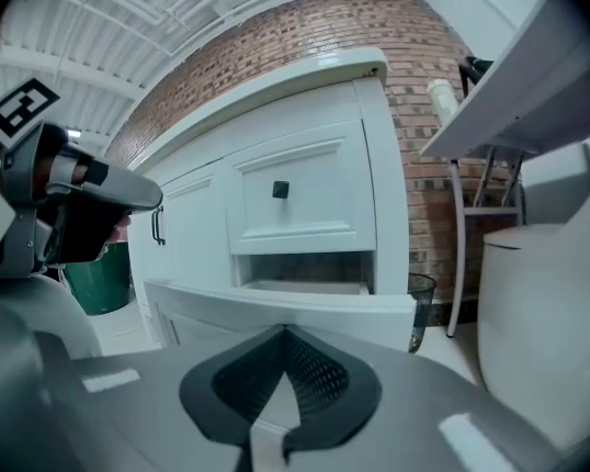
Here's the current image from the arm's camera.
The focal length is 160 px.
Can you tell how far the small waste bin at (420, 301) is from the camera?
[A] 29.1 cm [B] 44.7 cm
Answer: B
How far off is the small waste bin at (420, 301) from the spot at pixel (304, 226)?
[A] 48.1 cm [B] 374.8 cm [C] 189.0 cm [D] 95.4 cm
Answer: A
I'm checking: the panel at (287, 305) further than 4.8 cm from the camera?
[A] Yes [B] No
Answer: A
